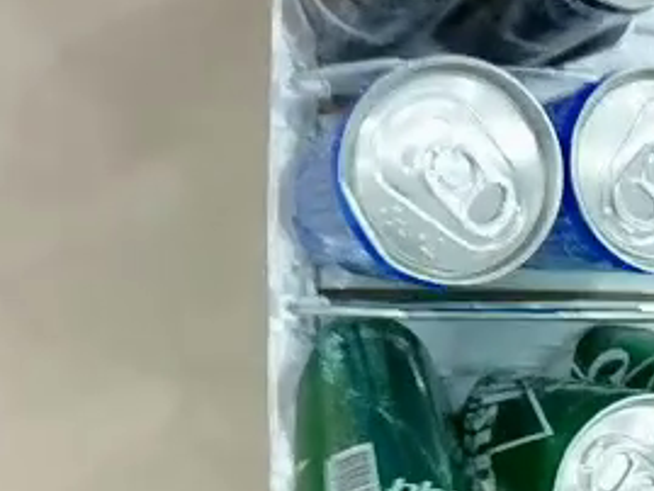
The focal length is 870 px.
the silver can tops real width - 2.0 in
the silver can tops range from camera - 7.6 in
